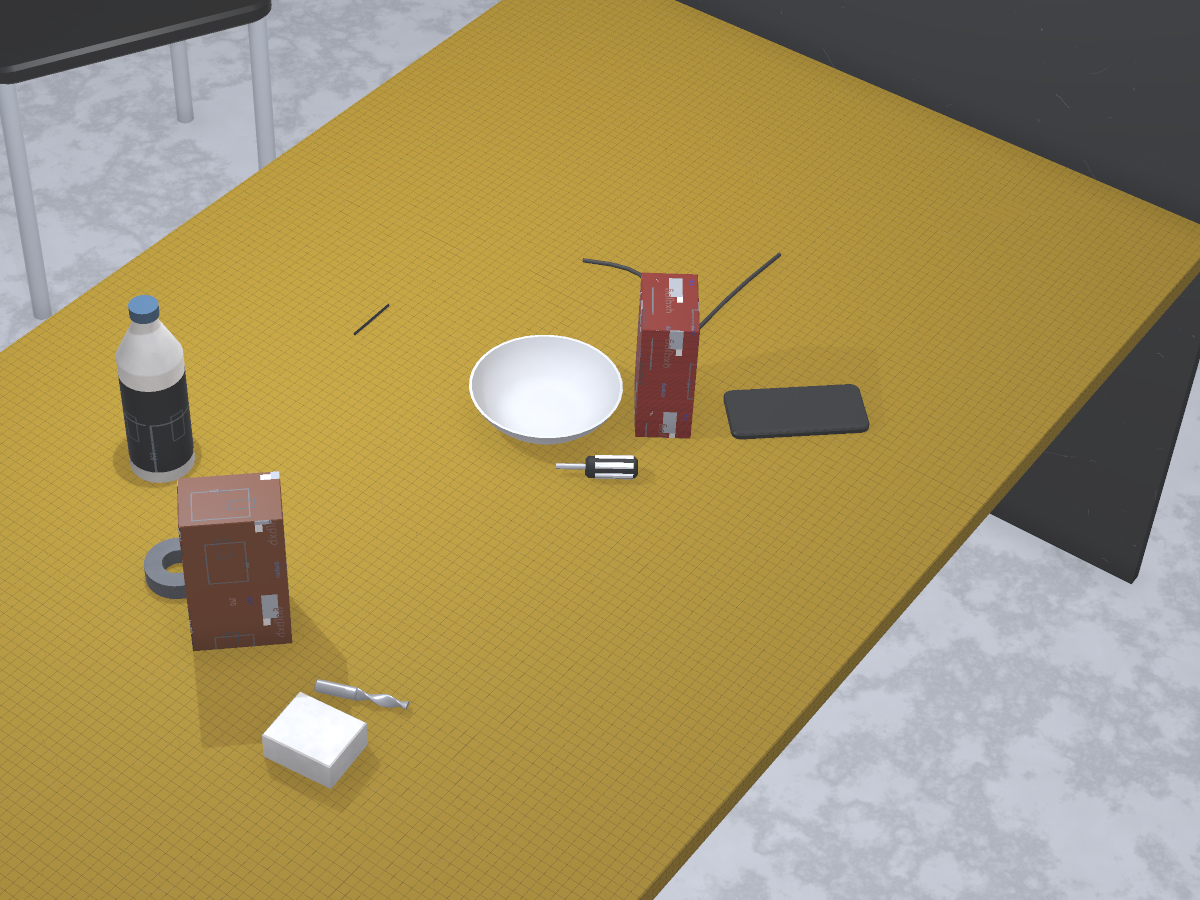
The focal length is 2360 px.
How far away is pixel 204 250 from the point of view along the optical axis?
9.092 feet

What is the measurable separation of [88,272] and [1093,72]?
1637 millimetres

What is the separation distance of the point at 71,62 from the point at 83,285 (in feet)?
1.474

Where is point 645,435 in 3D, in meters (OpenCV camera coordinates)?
(0.049, -0.016, 2.567)

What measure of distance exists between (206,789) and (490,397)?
0.588m

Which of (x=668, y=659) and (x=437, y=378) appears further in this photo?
(x=437, y=378)

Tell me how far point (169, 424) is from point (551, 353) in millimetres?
439

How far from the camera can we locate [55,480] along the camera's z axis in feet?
8.159

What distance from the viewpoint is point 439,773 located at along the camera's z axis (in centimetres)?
222.5

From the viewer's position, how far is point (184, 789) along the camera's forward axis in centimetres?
220.0

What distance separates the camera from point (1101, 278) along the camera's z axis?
9.178 ft

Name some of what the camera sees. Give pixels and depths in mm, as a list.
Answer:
- bowl [545, 388]: 2614 mm
- bottle [154, 396]: 2406 mm

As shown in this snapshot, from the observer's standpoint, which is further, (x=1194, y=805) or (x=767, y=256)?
(x=1194, y=805)

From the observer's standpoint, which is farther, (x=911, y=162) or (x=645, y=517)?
(x=911, y=162)

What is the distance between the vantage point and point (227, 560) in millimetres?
2241

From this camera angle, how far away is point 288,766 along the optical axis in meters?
2.219

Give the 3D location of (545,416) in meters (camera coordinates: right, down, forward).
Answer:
(-0.060, -0.037, 2.581)

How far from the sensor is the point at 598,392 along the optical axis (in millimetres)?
2594
